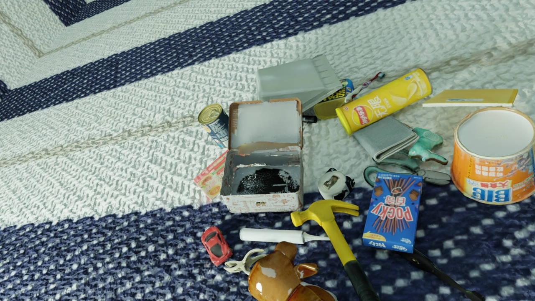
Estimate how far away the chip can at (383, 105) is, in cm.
89.7
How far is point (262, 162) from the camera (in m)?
0.84
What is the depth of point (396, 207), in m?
0.69
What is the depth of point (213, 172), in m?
0.96
